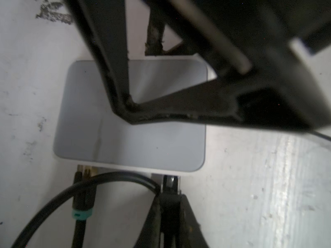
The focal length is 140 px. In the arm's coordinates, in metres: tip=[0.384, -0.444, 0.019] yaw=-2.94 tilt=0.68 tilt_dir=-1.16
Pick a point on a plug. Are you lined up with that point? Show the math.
Plug: pixel (168, 182)
Spot straight below the gripper: (167, 202)
Gap right in the image ≈ 0.002 m
Gap up in the image ≈ 0.014 m
Image right, in the arm's axes = (cos(yaw), sin(yaw)) = (cos(-2.94), sin(-2.94)) = (-0.980, -0.200)
Image up, in the arm's axes = (-sin(yaw), cos(yaw)) = (0.200, -0.980)
Move = gap right × image right + gap up × image up = 0.002 × (-0.980, -0.200) + 0.014 × (0.200, -0.980) = (0.001, -0.014) m
Goal = tip + move = (0.384, -0.444) + (0.001, -0.014) = (0.385, -0.458) m
Distance to move = √(0.001² + (-0.014)²) = 0.014 m
Lined up (within 0.02 m)? 0.014 < 0.02, so yes
